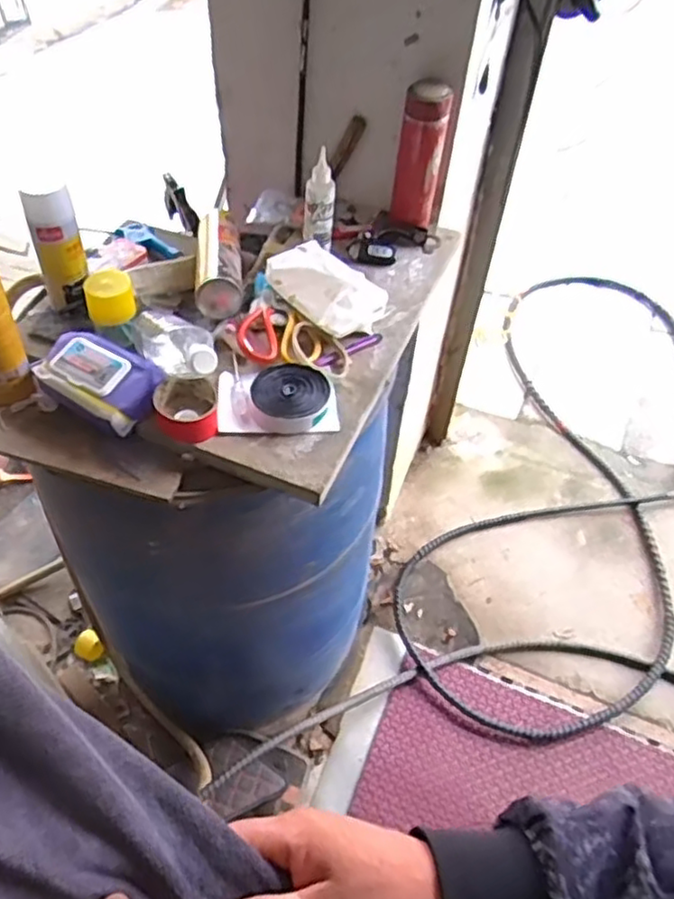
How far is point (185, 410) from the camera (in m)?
0.810
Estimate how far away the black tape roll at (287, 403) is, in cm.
84.5
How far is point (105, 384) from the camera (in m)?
0.839
